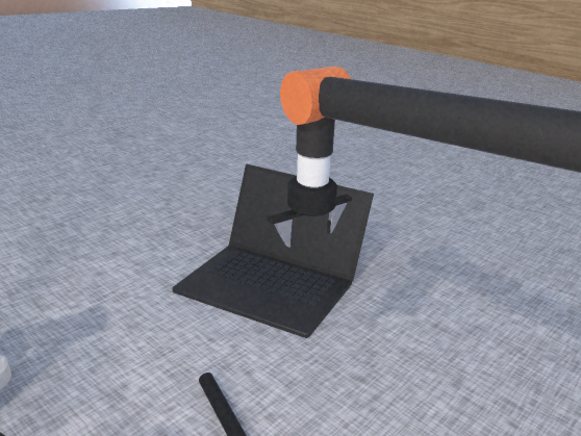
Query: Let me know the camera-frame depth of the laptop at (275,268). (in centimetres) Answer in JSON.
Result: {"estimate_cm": 126}
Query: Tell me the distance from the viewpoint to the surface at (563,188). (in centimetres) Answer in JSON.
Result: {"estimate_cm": 175}
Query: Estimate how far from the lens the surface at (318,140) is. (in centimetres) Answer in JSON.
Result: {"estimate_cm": 66}
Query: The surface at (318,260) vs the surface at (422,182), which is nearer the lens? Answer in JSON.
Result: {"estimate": "surface at (318,260)"}
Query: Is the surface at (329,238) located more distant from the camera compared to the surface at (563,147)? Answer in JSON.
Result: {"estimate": true}
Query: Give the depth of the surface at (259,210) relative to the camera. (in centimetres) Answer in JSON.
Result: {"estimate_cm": 133}
